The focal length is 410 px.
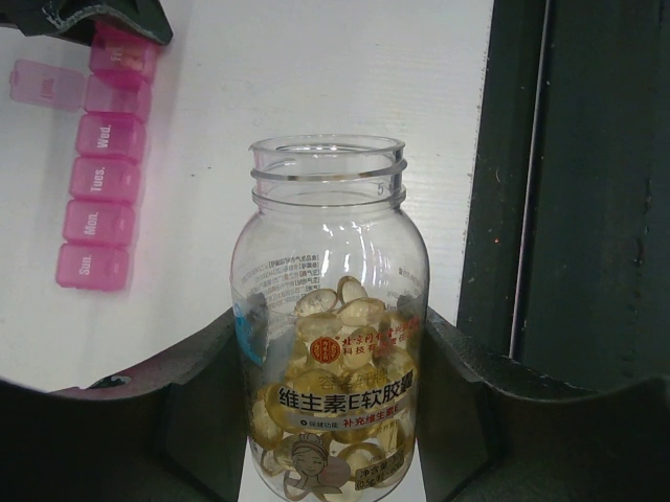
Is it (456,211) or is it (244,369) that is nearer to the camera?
(244,369)

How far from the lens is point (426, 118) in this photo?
260 mm

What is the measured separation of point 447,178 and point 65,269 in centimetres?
24.7

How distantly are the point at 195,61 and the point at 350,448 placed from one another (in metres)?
0.28

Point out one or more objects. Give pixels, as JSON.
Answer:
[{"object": "small clear bottle", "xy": [330, 314]}]

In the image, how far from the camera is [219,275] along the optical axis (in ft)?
0.87

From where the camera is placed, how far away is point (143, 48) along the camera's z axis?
0.865 ft

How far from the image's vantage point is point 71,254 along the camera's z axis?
25.8 centimetres

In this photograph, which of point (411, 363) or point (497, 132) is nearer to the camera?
point (411, 363)

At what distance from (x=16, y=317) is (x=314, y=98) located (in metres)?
0.25

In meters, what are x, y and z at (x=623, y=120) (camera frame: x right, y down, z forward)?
(0.172, -0.082, 0.244)

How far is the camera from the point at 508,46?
261 mm

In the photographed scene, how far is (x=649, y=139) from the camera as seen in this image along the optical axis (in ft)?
0.79

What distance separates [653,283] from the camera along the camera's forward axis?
0.23 m

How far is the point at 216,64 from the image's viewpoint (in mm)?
280

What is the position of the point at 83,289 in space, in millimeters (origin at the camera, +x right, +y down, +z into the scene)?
(-172, 21, 275)

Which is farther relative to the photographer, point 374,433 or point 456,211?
point 456,211

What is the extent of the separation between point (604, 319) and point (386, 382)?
198mm
